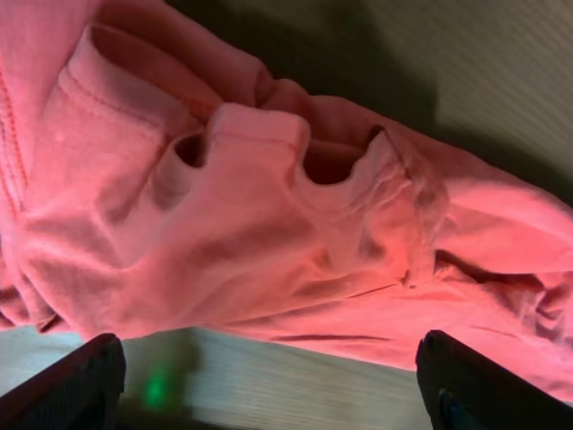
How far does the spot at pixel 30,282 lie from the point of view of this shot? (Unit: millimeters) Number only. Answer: 167
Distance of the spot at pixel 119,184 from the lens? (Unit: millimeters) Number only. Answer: 142
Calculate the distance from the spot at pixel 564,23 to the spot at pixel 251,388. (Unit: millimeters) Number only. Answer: 300
